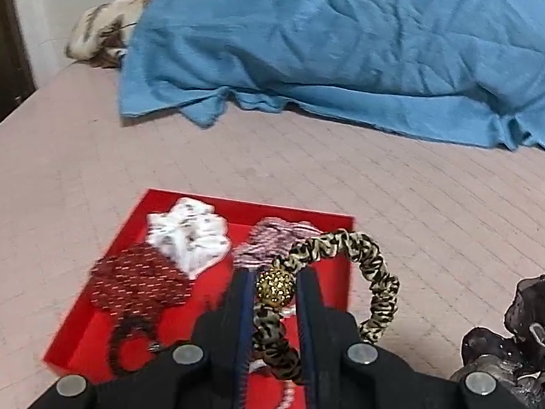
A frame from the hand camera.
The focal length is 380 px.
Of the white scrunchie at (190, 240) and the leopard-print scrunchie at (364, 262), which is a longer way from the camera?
the white scrunchie
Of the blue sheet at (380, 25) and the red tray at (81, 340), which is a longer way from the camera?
the blue sheet
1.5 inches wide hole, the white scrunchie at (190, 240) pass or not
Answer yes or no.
no
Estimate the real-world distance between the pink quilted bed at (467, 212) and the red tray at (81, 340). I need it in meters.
~0.458 meters
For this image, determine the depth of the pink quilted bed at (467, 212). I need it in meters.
~0.442 meters
